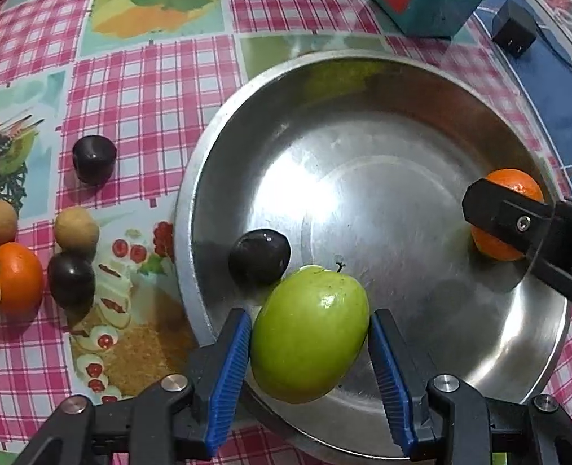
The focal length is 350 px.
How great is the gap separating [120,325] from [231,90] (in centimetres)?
15.4

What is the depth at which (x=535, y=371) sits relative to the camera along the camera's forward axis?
0.146 m

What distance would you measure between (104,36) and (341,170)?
8.21 inches

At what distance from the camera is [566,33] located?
0.347m

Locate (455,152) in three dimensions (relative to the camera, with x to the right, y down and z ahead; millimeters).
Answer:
(116, -55, 214)

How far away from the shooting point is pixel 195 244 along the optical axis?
143 millimetres

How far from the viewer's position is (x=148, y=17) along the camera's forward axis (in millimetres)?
220

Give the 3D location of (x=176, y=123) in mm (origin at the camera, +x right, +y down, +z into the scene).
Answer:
(-67, -65, 194)

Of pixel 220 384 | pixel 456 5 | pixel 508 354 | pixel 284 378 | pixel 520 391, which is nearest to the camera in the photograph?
pixel 220 384

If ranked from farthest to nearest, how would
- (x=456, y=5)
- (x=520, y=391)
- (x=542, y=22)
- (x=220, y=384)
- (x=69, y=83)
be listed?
1. (x=542, y=22)
2. (x=456, y=5)
3. (x=69, y=83)
4. (x=520, y=391)
5. (x=220, y=384)

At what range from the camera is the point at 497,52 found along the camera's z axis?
275 mm

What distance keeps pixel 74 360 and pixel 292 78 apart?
0.192m

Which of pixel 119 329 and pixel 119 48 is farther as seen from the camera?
pixel 119 48

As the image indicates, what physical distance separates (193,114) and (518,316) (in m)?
0.240

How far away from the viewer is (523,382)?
0.146 m

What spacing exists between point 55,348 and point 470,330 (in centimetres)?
23.3

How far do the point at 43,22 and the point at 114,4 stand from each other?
71mm

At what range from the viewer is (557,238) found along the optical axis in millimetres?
63

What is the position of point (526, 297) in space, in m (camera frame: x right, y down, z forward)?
(0.154, 0.043, 0.182)

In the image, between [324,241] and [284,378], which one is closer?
[284,378]

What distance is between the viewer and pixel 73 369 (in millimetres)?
144

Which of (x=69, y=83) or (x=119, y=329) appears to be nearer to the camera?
(x=119, y=329)

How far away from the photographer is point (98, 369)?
5.77 inches
